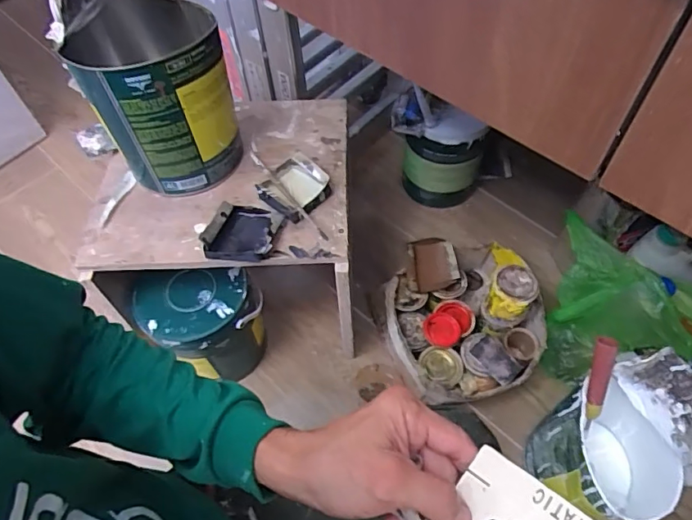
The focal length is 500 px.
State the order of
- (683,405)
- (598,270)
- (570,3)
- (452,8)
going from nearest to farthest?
(570,3) → (452,8) → (683,405) → (598,270)

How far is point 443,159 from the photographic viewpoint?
0.918 m

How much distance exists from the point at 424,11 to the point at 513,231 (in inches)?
27.98

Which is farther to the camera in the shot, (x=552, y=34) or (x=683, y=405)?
(x=683, y=405)

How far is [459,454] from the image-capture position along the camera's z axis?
30.6 centimetres

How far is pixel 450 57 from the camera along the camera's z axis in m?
0.382

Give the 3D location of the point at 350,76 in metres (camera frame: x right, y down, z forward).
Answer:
(0.009, -0.356, 0.978)

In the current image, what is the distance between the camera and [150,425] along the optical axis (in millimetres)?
347

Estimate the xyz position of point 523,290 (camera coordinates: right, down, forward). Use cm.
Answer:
(27.1, 4.7, 75.7)

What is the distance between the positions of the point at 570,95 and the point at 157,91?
1.387 feet

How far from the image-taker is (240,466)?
0.322 meters

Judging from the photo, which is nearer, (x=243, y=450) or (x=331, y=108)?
(x=243, y=450)

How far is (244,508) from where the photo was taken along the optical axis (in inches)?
19.83

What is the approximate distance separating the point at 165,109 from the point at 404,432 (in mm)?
450

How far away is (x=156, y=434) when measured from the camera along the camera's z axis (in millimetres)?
348

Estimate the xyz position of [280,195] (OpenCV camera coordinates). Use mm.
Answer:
(-85, -84, 659)

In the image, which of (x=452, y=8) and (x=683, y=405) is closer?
(x=452, y=8)

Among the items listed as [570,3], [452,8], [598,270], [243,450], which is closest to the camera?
[570,3]

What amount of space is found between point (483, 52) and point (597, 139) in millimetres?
100

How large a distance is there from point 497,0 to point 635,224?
56.3 cm

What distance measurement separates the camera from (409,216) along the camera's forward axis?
1061 mm

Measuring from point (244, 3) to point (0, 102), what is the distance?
1.947 feet

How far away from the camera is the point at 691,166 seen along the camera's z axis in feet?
0.970
